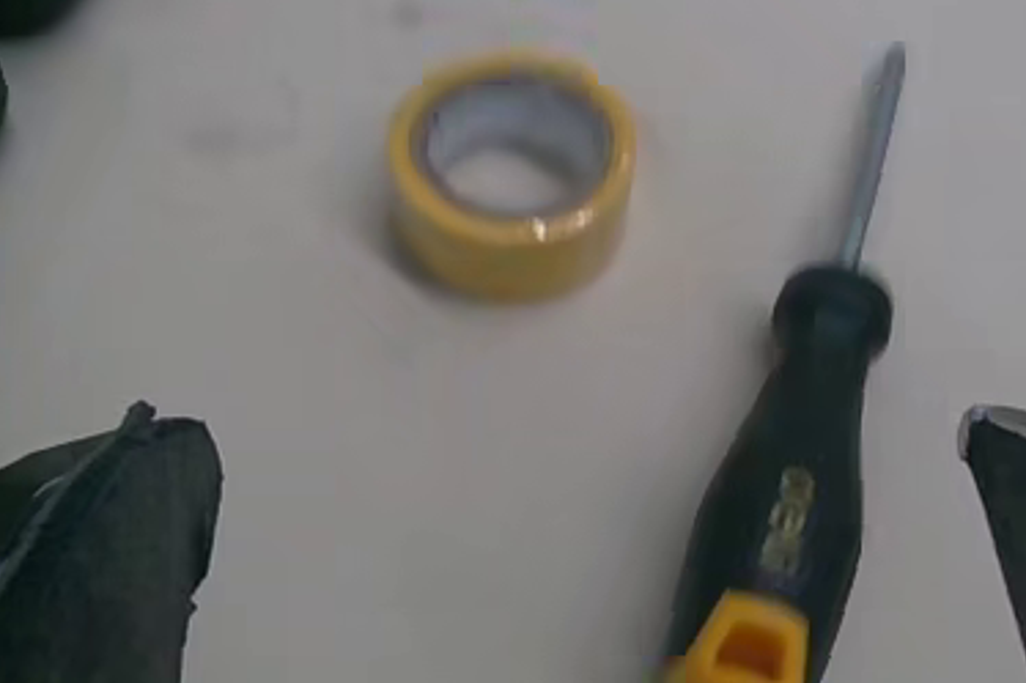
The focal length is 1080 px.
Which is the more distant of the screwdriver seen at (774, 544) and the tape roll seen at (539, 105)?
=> the tape roll
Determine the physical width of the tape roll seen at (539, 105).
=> roughly 4.3 centimetres
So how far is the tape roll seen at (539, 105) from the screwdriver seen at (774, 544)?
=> roughly 10.2 centimetres
